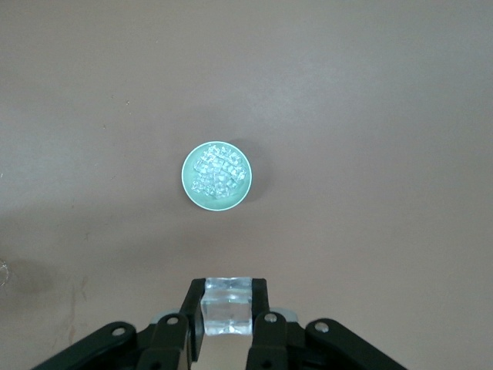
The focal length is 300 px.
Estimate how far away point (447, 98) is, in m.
0.596
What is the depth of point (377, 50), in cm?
58.2
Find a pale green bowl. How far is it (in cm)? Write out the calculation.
Pixel: (209, 203)
Opposite edges: (182, 176), (251, 176)
Span in the image = 251 - 182 = 69 px
Real span ≈ 13.4 cm
Depth = focal length · real span / span in the image = 300 · 13.4 / 69 = 58.3 cm
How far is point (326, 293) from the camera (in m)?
0.665
